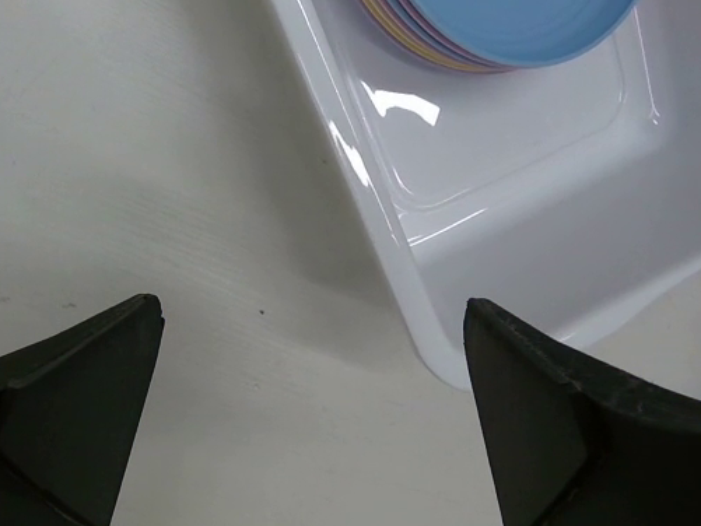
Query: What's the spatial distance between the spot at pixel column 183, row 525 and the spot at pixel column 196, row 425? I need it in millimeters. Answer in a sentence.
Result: Between the spot at pixel column 183, row 525 and the spot at pixel column 196, row 425, the distance is 78 mm.
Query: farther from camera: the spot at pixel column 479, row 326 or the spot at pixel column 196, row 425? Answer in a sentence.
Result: Ranking the spot at pixel column 479, row 326 and the spot at pixel column 196, row 425 by depth, the farther comes out as the spot at pixel column 196, row 425.
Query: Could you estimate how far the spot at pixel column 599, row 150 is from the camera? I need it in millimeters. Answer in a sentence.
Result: From the lens, the spot at pixel column 599, row 150 is about 418 mm away.
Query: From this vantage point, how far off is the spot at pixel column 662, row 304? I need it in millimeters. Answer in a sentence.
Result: Judging by eye, the spot at pixel column 662, row 304 is 462 mm from the camera.
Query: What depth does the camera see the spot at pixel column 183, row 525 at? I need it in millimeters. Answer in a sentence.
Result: The spot at pixel column 183, row 525 sits 391 mm from the camera.
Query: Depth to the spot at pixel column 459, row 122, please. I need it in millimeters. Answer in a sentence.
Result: Judging by eye, the spot at pixel column 459, row 122 is 381 mm from the camera.
